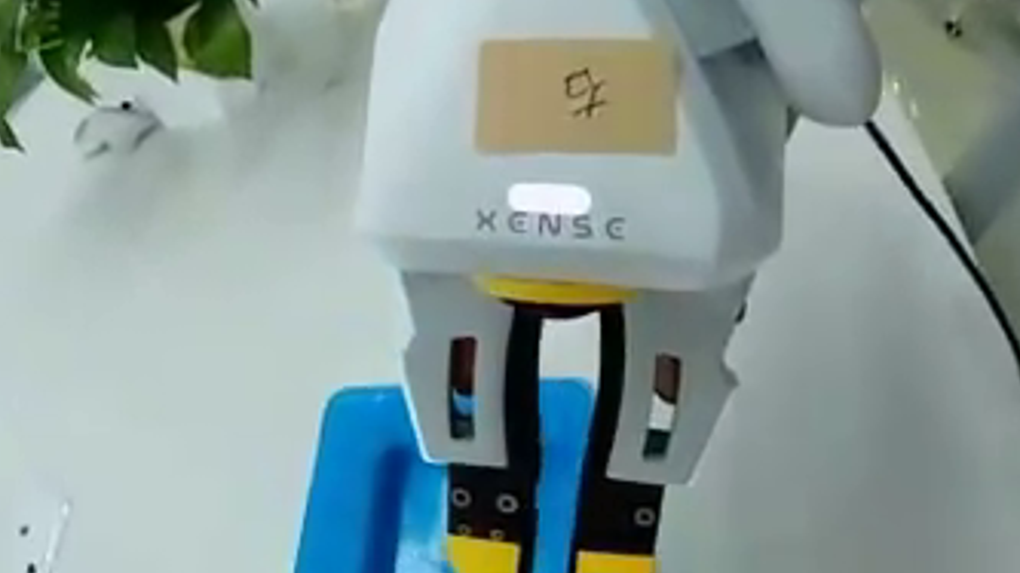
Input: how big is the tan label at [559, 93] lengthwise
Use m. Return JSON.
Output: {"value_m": 0.025}
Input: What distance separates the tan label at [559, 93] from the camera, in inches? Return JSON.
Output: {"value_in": 3.1}
